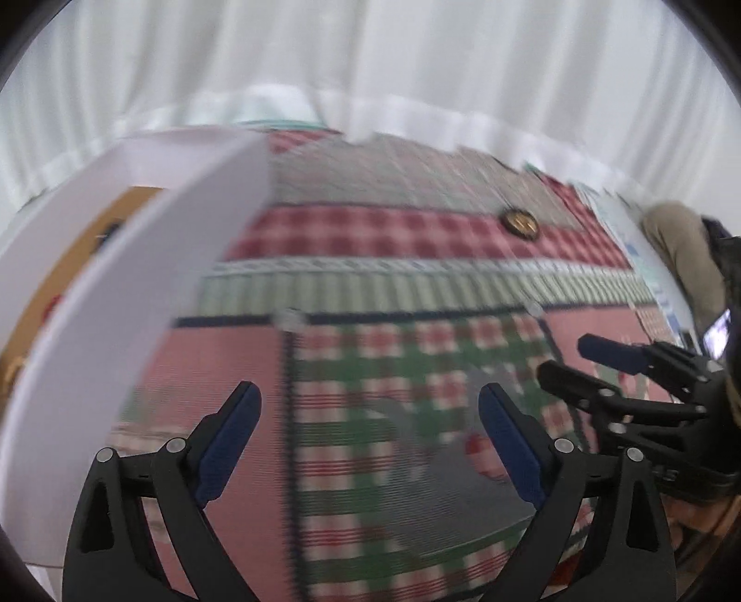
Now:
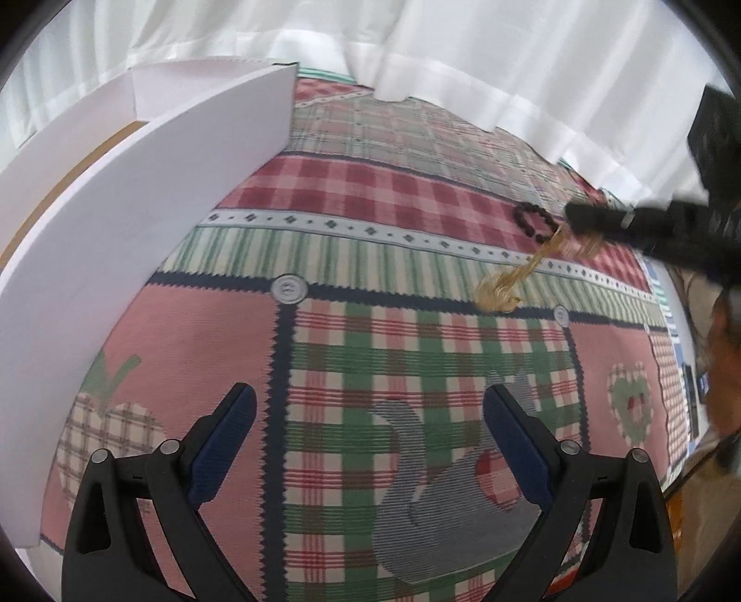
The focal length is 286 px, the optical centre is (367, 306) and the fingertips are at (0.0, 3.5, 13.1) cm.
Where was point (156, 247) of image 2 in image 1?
[172, 297]
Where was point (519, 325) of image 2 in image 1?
[492, 323]
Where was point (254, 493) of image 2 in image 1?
[271, 484]
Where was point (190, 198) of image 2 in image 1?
[197, 255]
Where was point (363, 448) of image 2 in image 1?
[363, 438]
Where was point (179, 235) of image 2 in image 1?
[190, 285]
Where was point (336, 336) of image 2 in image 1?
[331, 352]
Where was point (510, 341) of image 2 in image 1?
[484, 337]
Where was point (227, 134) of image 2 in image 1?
[220, 198]
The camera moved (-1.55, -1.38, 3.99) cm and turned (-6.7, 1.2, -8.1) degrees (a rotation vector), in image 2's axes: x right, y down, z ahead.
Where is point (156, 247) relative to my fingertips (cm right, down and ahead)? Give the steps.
Match in image 1: (172, 297)
Lens distortion: too large to triangulate
Estimated depth ≈ 15.9 cm
Right of the camera ≈ -15.0 cm
Down from the camera ≈ -4.2 cm
Offset = (right, down, depth) - fingertips = (-15.0, -4.2, 15.9) - (0.0, 3.5, 13.1) = (-15.0, -7.7, 2.8) cm
Would closing now pinch that exact spot? no
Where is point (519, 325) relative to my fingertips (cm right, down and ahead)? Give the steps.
Match in image 1: (492, 323)
Lens distortion: too large to triangulate
Estimated depth ≈ 21.4 cm
Right of the camera ≈ 12.6 cm
Down from the camera ≈ 1.6 cm
Offset = (right, down, depth) - fingertips = (12.6, 1.6, 21.4) - (0.0, 3.5, 13.1) = (12.6, -1.9, 8.3) cm
Would closing now pinch that exact spot? no
